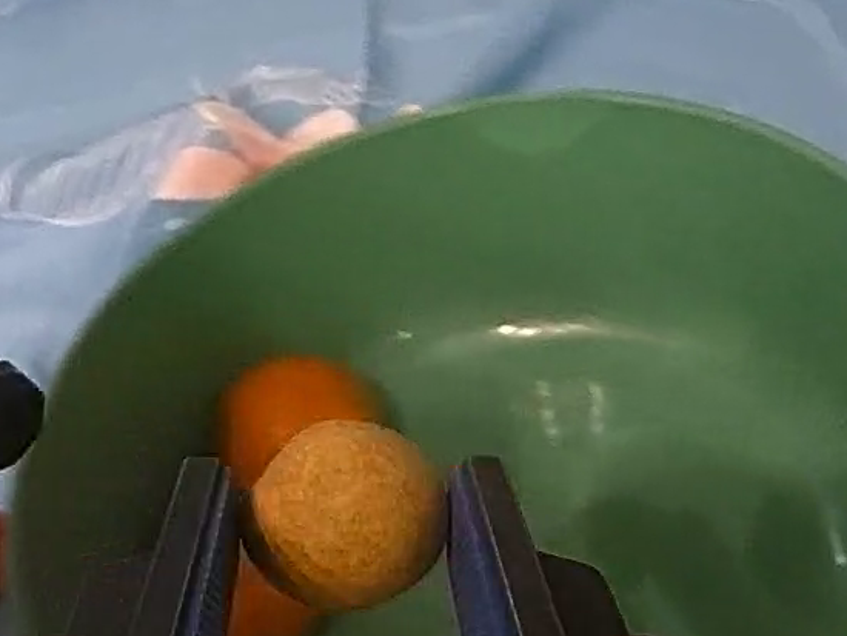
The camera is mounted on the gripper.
> With the yellow-green fruit at (x=344, y=528) as the goal, is the required motion of the green bowl at (x=729, y=376) to the left or to the right in the image?
left
> Is the yellow-green fruit at (x=344, y=528) less wide than 10 mm? Yes or no?
No
> From the camera's viewpoint, does the yellow-green fruit at (x=344, y=528) sit closer or farther than the green bowl at (x=729, y=376)?
closer
